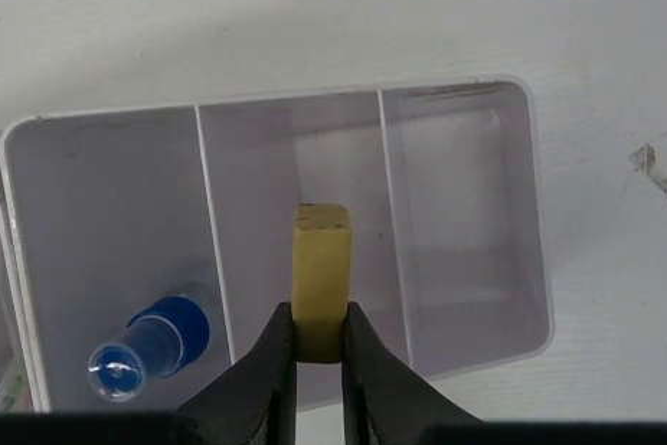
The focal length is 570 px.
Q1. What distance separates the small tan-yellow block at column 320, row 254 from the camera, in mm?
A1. Approximately 124 mm.

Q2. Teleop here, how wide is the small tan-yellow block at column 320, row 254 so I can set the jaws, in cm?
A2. I'd put it at 1.2 cm.

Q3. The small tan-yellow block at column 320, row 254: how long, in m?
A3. It comes to about 0.037 m.

